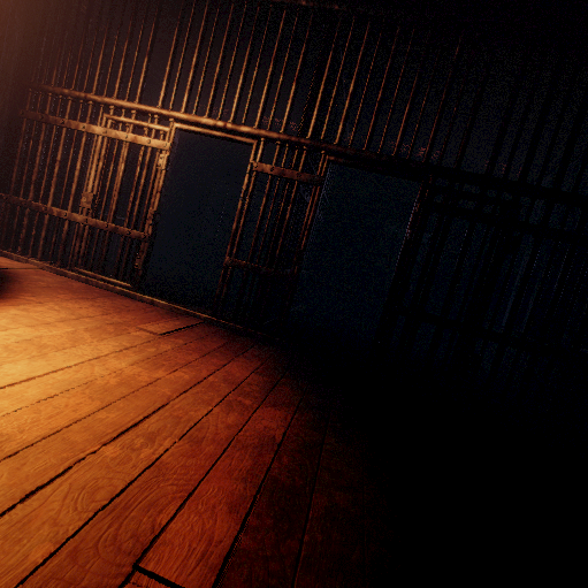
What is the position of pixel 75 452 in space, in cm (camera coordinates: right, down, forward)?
(-96, 70, 158)

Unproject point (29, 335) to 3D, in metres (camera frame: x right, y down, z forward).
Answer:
(-1.98, 0.31, 2.66)

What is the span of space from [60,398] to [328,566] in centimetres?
158

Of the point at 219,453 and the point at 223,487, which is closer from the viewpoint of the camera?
the point at 223,487

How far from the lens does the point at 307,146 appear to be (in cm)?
429

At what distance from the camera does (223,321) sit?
4542 millimetres

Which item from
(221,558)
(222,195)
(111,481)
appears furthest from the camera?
(222,195)

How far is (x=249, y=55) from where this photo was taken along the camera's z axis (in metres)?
4.39

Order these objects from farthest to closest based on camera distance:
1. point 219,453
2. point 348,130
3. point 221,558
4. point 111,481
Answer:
point 348,130 → point 219,453 → point 111,481 → point 221,558

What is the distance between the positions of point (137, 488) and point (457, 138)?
7449mm

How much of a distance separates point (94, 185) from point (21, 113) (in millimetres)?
1483

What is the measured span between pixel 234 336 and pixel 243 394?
162 centimetres

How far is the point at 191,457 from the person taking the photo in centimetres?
179

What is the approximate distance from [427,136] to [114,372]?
693 cm

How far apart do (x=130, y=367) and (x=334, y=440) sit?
4.97 ft

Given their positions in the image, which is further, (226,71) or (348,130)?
(348,130)

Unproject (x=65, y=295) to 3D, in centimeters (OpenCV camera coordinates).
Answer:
(-257, 1, 401)

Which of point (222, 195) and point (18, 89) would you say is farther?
point (222, 195)

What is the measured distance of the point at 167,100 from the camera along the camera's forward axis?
801cm

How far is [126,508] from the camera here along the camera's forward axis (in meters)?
1.37

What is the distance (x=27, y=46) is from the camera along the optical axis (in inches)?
189

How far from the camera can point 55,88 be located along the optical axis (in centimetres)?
478

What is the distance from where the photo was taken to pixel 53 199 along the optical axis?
4971 millimetres
